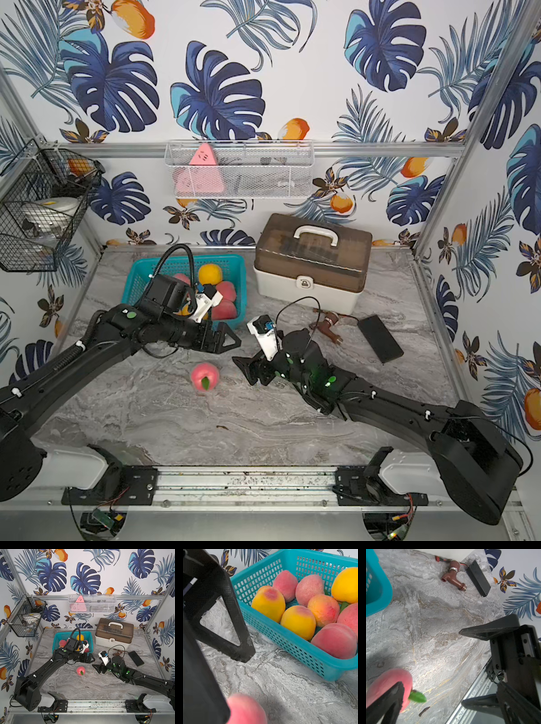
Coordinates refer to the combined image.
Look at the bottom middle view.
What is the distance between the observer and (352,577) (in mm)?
325

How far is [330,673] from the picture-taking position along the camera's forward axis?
0.871ft

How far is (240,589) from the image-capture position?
0.438 m

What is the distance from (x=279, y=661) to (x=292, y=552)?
31.1 cm

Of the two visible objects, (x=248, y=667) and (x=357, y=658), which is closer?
(x=357, y=658)

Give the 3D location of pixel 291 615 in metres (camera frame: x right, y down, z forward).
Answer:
(0.043, -0.039, 0.331)

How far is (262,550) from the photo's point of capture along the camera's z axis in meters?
0.723

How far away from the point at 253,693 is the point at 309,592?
10.00 inches

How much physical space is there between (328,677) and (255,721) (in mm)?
148

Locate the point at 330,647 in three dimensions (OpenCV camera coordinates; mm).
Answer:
(98, 17, 269)

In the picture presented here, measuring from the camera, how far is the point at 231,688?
32.7 centimetres

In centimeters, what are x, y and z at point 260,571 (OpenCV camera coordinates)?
(-2.7, -16.8, 46.6)

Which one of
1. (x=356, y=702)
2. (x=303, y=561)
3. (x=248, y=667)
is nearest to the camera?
(x=356, y=702)

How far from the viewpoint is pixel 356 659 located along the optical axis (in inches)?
8.05

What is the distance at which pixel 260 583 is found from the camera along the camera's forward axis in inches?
18.68

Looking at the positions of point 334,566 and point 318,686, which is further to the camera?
point 334,566

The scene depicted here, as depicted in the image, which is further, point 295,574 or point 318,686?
point 295,574

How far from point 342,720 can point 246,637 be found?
7.88 inches

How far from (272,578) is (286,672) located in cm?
28.5

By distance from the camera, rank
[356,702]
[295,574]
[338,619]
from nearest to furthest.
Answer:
1. [356,702]
2. [338,619]
3. [295,574]

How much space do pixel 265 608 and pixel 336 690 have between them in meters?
0.201

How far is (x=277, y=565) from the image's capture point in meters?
0.493

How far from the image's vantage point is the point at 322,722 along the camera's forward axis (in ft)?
0.842
